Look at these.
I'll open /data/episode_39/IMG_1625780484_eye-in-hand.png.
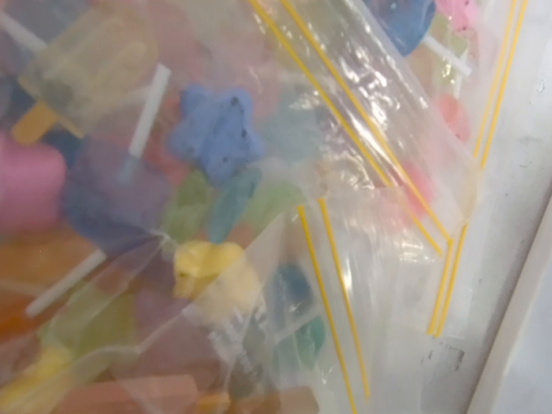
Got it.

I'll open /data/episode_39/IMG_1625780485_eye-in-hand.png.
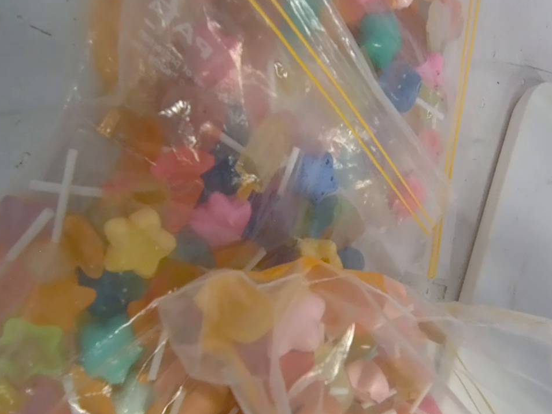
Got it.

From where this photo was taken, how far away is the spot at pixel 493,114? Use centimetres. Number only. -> 26.4
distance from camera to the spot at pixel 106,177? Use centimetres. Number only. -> 14.2
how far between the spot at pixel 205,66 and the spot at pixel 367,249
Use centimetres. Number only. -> 11.3
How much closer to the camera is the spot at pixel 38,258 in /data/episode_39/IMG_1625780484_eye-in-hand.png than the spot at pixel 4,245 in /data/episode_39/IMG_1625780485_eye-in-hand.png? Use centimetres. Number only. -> 4.5
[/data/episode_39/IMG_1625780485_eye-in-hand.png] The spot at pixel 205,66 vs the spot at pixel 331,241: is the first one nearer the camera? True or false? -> true
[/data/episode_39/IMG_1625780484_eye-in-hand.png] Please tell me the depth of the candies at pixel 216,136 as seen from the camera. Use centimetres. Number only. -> 10.0
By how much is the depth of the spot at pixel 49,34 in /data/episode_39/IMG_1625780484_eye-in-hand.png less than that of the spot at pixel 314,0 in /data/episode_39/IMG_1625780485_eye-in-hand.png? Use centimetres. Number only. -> 7.8
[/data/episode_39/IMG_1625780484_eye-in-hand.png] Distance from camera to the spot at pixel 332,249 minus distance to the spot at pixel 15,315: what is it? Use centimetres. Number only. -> 3.3
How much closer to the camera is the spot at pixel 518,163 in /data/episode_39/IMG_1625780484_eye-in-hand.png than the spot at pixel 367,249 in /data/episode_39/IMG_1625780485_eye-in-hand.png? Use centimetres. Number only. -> 3.6
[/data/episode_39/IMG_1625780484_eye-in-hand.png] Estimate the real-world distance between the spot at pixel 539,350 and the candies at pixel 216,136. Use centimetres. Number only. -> 18.2
